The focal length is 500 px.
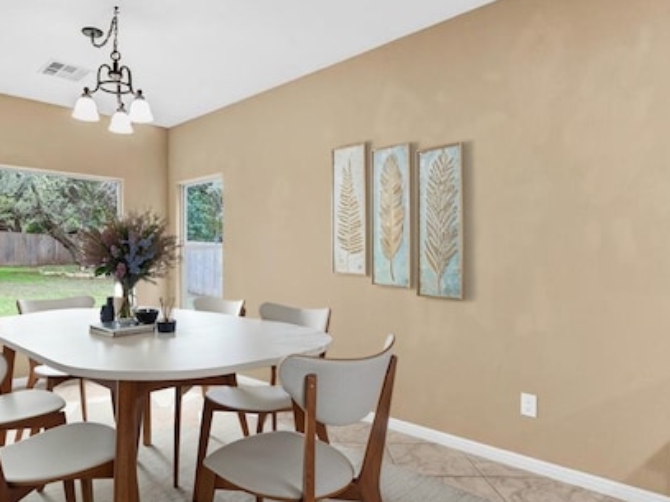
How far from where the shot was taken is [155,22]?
2.86 m

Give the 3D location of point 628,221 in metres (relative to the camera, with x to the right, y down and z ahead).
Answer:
(1.33, -0.14, 2.56)

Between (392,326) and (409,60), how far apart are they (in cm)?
171

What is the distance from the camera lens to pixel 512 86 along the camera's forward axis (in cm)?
289

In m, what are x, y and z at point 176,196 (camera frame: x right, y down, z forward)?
(-1.66, -0.57, 5.07)

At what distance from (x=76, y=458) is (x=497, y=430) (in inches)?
88.8

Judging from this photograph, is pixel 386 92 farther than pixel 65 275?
No

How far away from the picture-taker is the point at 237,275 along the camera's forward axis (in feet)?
14.7

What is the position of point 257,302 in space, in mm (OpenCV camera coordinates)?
(-684, 443, 4302)

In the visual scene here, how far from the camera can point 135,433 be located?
1429 mm

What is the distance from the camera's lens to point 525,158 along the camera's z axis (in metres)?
2.84

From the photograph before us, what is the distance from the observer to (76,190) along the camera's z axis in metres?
4.42

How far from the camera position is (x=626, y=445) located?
8.40ft

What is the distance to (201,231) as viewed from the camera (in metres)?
4.96

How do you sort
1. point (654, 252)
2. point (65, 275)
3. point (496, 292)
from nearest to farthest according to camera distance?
point (654, 252), point (496, 292), point (65, 275)

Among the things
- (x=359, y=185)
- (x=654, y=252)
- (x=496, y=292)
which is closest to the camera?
(x=654, y=252)

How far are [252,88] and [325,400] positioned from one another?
3.28 meters

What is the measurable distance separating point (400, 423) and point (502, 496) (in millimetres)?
877

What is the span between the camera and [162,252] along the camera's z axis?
2.15 meters

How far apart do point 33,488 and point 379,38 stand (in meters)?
3.07

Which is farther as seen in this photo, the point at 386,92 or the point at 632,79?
the point at 386,92

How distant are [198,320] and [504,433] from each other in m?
1.78
